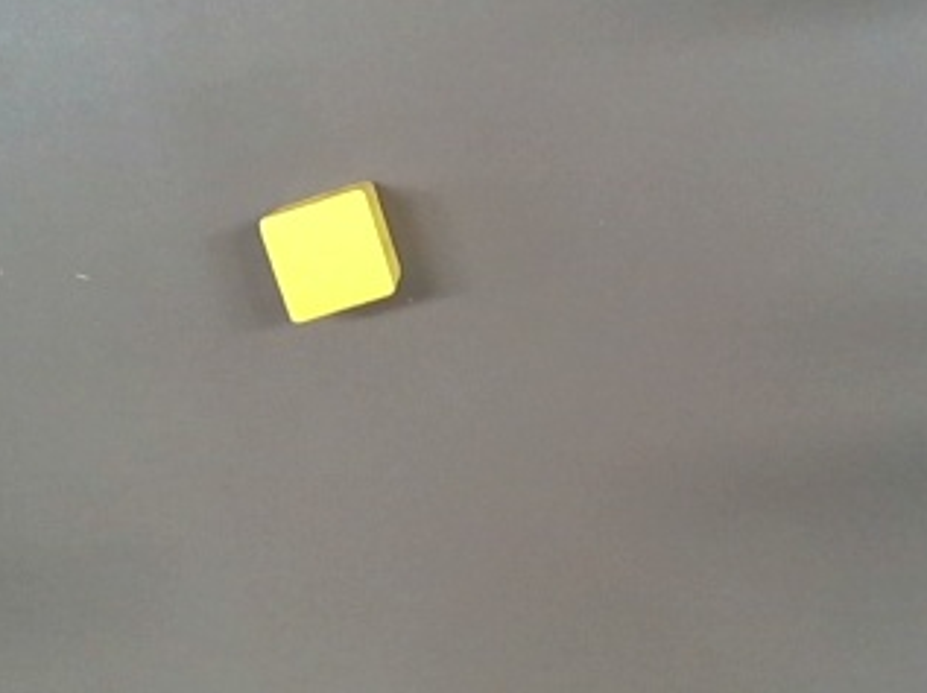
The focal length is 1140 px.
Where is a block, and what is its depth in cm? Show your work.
Location: (328, 252)
Edges: (272, 275), (394, 234)
Size in pixels = sqrt((394 - 272)^2 + (275 - 234)^2) = 129 px
True size: about 5.7 cm
Depth = focal length * true size / size in pixels = 1140 * 5.7 / 129 = 50.4 cm
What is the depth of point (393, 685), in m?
0.595
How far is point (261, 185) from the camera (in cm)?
54.0
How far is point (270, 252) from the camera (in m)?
0.498
